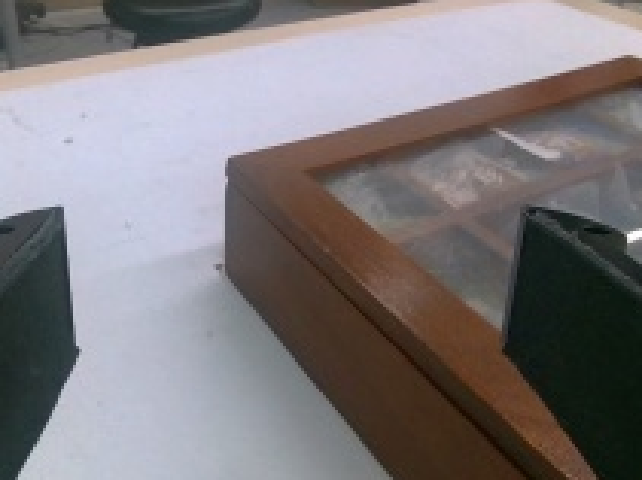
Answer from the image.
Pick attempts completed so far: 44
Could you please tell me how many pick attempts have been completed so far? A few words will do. 44 pick attempts
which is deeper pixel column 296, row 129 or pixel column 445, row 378 pixel column 296, row 129
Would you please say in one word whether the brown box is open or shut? Shut
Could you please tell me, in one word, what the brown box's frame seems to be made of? Wood
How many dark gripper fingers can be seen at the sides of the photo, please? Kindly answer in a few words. Two gripper fingers
